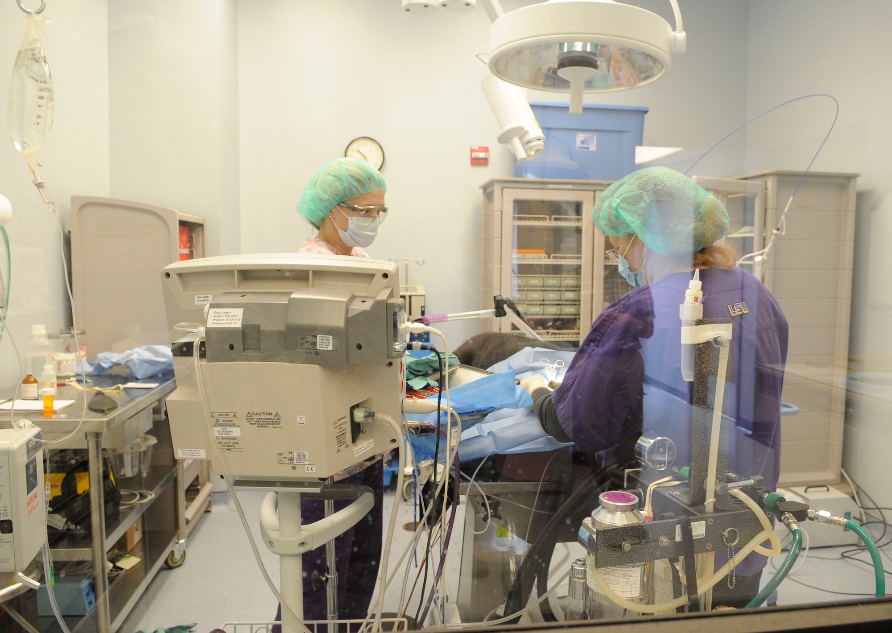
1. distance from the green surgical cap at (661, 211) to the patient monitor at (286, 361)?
0.88 m
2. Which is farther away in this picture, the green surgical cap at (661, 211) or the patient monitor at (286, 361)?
The green surgical cap
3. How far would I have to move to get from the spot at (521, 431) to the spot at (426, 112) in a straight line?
0.97 m
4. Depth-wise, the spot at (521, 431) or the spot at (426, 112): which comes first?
The spot at (521, 431)
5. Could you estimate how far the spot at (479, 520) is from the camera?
1.68 m
